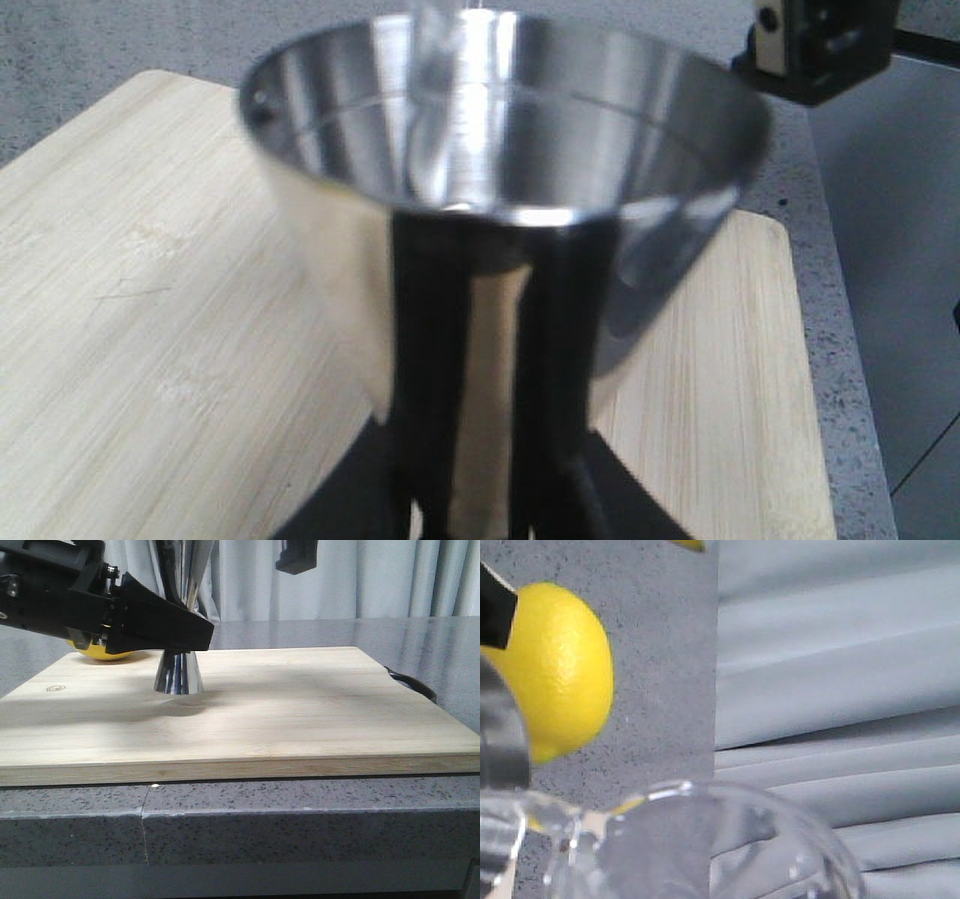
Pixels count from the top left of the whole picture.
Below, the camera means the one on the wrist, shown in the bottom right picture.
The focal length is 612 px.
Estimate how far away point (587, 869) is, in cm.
10.5
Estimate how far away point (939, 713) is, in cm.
62.3
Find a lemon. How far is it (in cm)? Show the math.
Position in the image: (558, 668)
Endpoints: (519, 589), (588, 740)
Apparent size = √((588 − 519)² + (740 − 589)²) = 166 px
Real size ≈ 7.6 cm
Distance from the camera = focal length × real size ÷ apparent size = 612 × 7.6 ÷ 166 = 28.0 cm
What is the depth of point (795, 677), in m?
0.665
